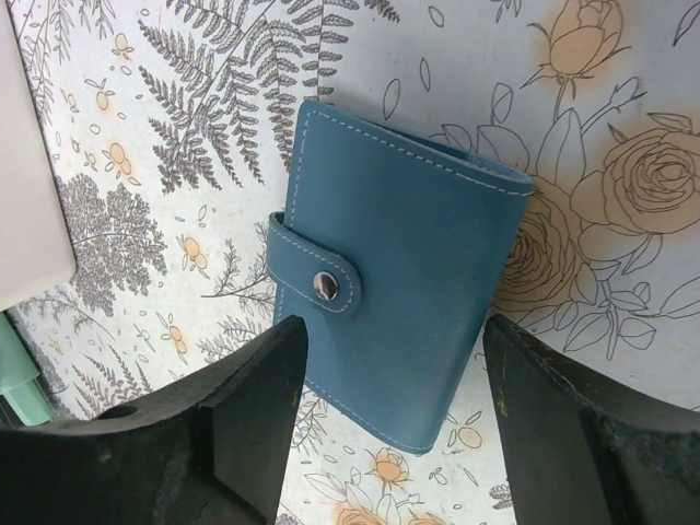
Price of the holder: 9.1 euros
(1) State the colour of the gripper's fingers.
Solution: The gripper's fingers are black.
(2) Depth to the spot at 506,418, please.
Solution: ~117 mm
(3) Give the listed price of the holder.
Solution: 9.1 euros
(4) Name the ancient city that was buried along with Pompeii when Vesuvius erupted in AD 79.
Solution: Herculaneum
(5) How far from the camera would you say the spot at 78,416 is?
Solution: ~397 mm
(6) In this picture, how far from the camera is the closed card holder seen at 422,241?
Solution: ~131 mm
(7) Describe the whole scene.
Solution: A blue wallet-like holder with a snap strap lies between two dark gripper fingers on a pale surface printed with plants. At the left edge, part of a pale, round-cornered object and part of a green object are visible.
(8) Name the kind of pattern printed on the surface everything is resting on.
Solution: Line-drawn flowers, ferns and leaves
